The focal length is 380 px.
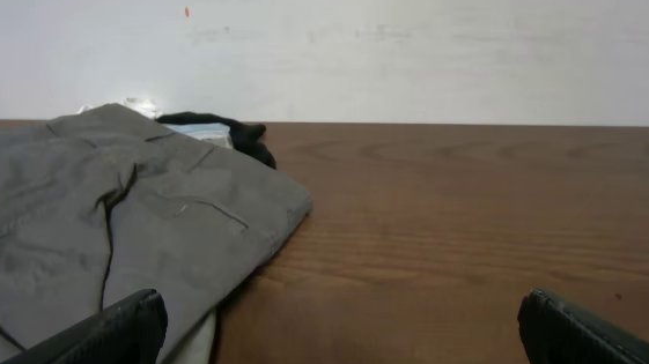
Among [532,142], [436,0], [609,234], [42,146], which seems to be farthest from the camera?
[532,142]

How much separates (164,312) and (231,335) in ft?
0.665

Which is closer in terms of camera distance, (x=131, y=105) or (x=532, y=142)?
(x=532, y=142)

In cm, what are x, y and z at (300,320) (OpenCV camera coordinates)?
(-1.8, 10.7, 29.3)

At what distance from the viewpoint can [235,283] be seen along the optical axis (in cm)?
28.5

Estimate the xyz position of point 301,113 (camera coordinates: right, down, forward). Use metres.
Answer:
(-0.036, -0.111, 0.615)

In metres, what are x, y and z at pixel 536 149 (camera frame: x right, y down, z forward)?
(0.318, -0.049, 0.543)

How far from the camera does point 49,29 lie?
0.554m

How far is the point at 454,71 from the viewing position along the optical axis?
576 mm

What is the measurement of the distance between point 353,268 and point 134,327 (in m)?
0.268

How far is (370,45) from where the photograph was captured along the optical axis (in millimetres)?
557

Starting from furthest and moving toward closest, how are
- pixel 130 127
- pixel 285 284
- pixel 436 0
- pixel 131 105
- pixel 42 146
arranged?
pixel 131 105
pixel 436 0
pixel 130 127
pixel 42 146
pixel 285 284

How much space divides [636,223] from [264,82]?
520mm

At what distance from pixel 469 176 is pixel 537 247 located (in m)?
0.140

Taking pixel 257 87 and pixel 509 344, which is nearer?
pixel 509 344

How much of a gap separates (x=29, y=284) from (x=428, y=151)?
457 millimetres

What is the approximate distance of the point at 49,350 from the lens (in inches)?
2.60

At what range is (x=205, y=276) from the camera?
28.1 cm

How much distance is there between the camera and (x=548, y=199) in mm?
433

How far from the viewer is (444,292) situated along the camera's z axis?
31.5 centimetres

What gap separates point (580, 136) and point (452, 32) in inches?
10.73

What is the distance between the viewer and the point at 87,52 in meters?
0.570

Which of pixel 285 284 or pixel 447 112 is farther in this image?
pixel 447 112
